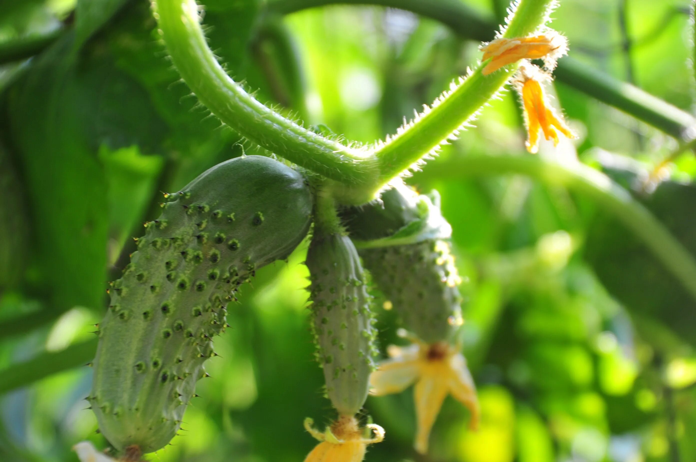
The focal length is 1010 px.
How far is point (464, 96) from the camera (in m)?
0.22
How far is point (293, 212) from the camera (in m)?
0.23
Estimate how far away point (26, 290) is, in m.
0.35
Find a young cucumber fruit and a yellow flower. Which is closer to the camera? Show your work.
Young cucumber fruit: pixel (188, 291), depth ≈ 22.0 cm
Yellow flower: pixel (429, 383), depth ≈ 28.1 cm
Compare the depths: 22.0 < 28.1
Closer: young cucumber fruit
